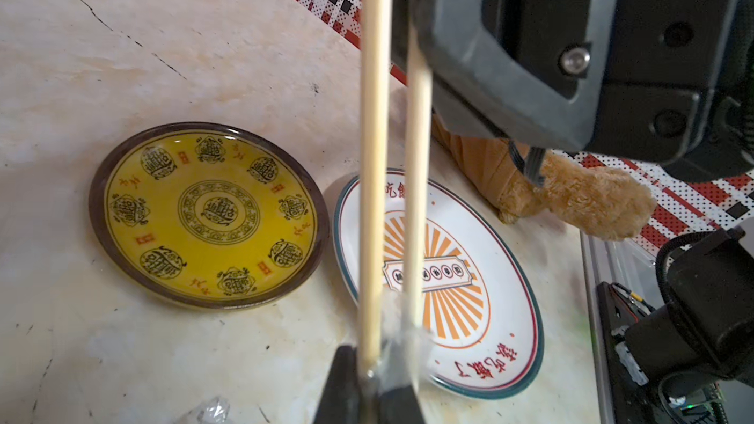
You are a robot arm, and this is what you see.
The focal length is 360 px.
**Question:** Measured horizontally, which side edge of the photo is a shorter distance from the shaggy tan plush toy: right or left?
[1] left
[2] right
**Answer:** 2

**Question:** If you stood in front of the camera looking at it, would the shaggy tan plush toy be on your left?
[1] no
[2] yes
**Answer:** 2

